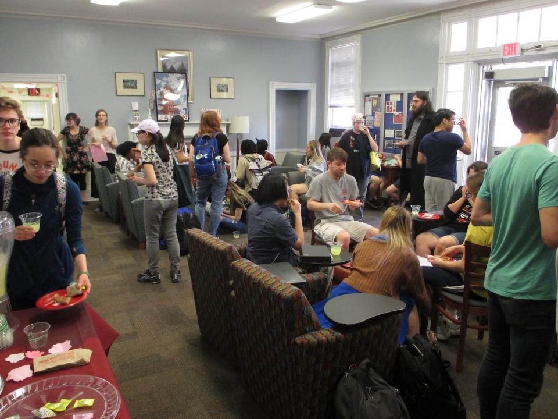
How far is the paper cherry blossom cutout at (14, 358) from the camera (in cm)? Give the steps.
Edges: (5, 359), (25, 356)
True size ≈ 6.8 cm
Size in the image = √((25 − 5)² + (359 − 356)²) = 20 px
Focal length ≈ 450 px
Distance from the camera = focal length × true size / size in the image = 450 × 6.8 / 20 = 153.0 cm
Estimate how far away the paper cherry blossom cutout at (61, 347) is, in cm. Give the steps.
Edges: (47, 351), (71, 344)
True size ≈ 8.4 cm
Size in the image = √((71 − 47)² + (351 − 344)²) = 25 px
Distance from the camera = focal length × true size / size in the image = 450 × 8.4 / 25 = 151.2 cm
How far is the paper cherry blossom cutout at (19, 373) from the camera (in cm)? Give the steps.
Edges: (6, 379), (32, 369)
True size ≈ 8.7 cm
Size in the image = √((32 − 6)² + (379 − 369)²) = 28 px
Distance from the camera = focal length × true size / size in the image = 450 × 8.7 / 28 = 139.8 cm
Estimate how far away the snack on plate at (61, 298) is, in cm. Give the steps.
Edges: (52, 297), (70, 299)
True size ≈ 7.1 cm
Size in the image = √((70 − 52)² + (299 − 297)²) = 18 px
Distance from the camera = focal length × true size / size in the image = 450 × 7.1 / 18 = 177.5 cm
